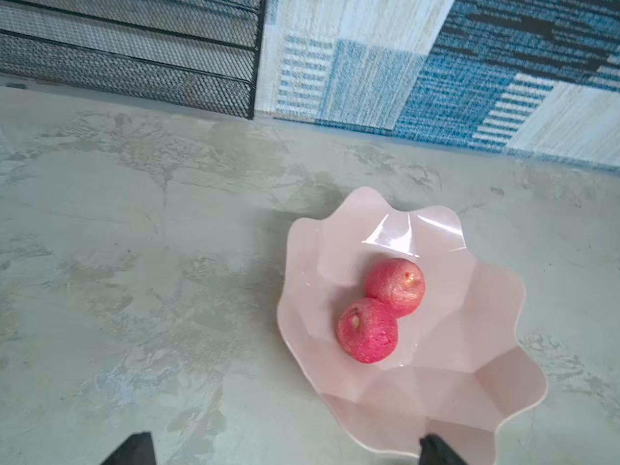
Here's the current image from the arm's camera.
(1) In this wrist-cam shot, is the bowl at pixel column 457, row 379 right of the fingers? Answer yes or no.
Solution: Yes
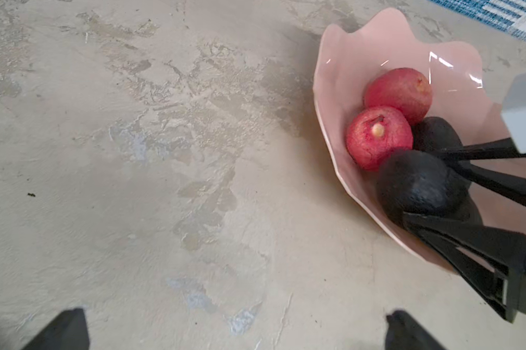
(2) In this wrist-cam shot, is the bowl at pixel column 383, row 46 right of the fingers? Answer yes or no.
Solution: Yes
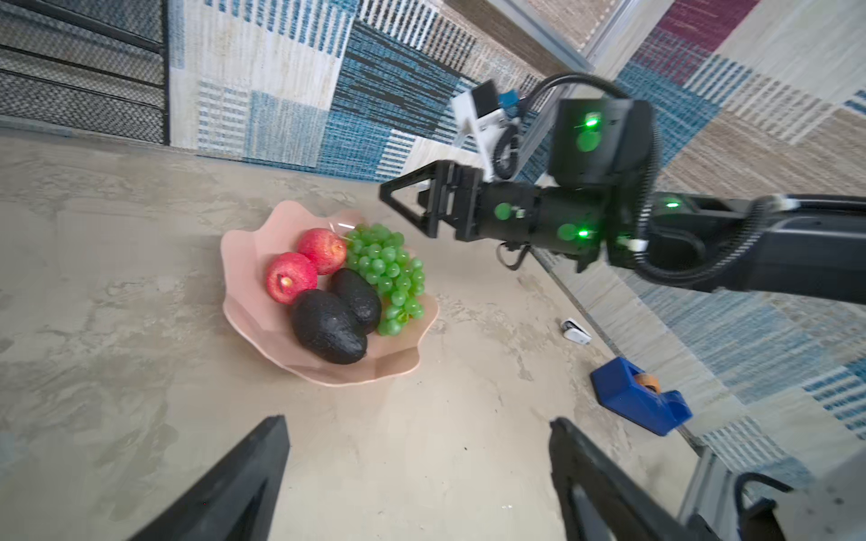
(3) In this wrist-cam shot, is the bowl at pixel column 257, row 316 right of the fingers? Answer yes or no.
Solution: No
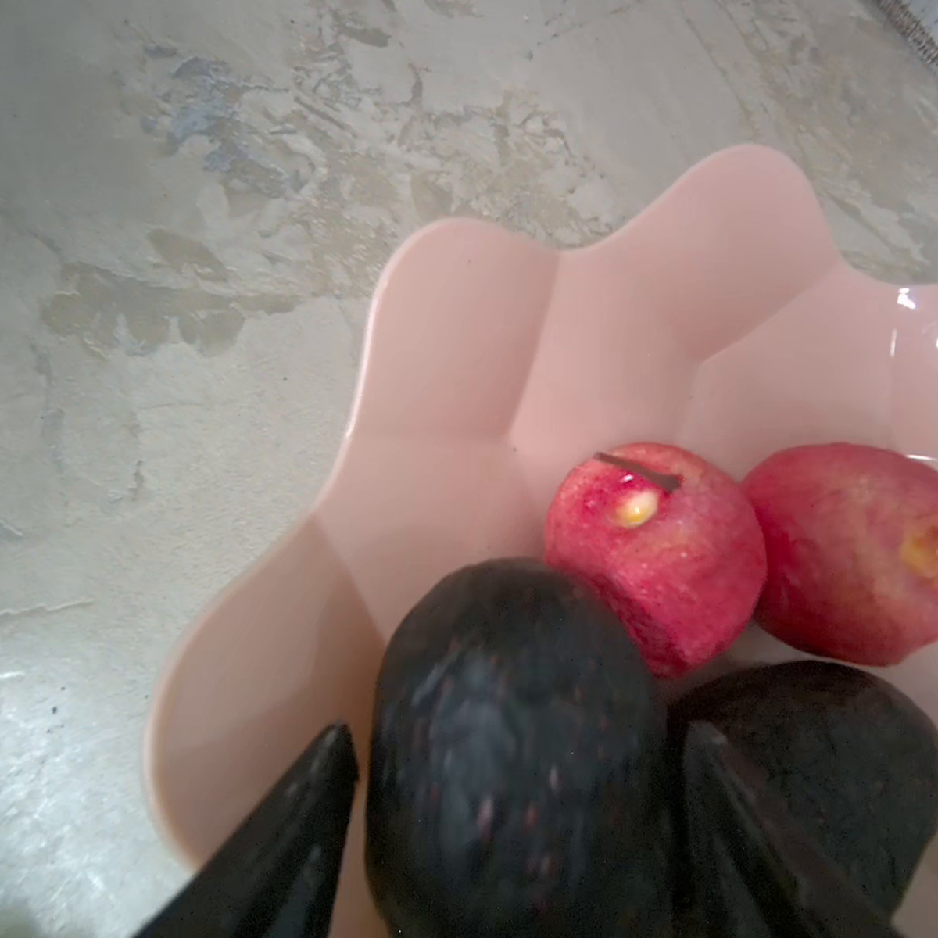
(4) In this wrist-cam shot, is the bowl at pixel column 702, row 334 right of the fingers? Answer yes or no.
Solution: Yes
